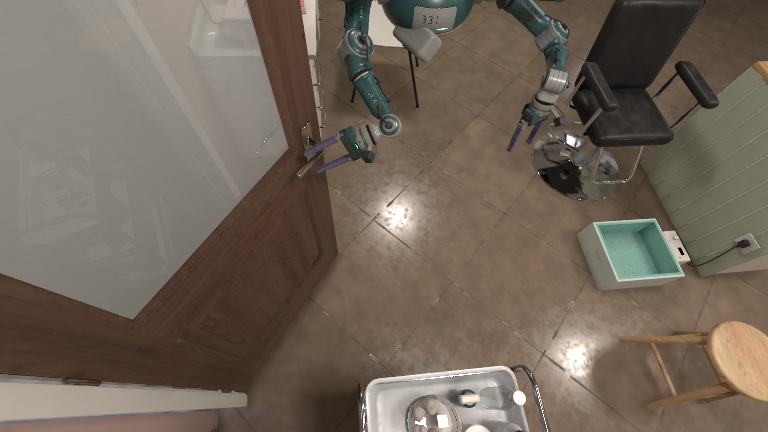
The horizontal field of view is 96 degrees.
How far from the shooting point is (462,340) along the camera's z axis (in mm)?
1745

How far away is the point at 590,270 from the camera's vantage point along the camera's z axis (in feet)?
6.449

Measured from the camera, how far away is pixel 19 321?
1.630ft

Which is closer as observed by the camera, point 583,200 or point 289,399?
point 289,399

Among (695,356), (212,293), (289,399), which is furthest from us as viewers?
(695,356)

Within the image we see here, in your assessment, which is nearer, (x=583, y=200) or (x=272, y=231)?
(x=272, y=231)

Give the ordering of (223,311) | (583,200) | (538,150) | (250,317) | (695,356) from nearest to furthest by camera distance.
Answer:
(223,311) < (250,317) < (695,356) < (583,200) < (538,150)

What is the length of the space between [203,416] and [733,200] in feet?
8.875

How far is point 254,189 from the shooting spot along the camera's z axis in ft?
2.933

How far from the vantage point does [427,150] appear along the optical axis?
2300mm

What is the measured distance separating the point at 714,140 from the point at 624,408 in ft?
4.859

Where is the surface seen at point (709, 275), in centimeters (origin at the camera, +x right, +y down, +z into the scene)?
(182.3, 33.3, 194.4)

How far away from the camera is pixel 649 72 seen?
187.5 cm

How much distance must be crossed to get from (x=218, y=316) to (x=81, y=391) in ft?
1.302

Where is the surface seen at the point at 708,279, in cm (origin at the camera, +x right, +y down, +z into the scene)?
(185.5, 36.3, 198.3)

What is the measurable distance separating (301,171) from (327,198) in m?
0.431

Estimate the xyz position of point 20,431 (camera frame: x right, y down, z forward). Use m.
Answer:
(-0.672, 0.398, 0.641)

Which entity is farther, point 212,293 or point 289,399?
point 289,399

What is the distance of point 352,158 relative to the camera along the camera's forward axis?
3.108ft

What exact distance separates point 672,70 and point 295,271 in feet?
11.096

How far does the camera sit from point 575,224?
2101mm

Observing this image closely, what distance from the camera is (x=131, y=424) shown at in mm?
951

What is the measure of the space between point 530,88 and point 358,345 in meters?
2.234
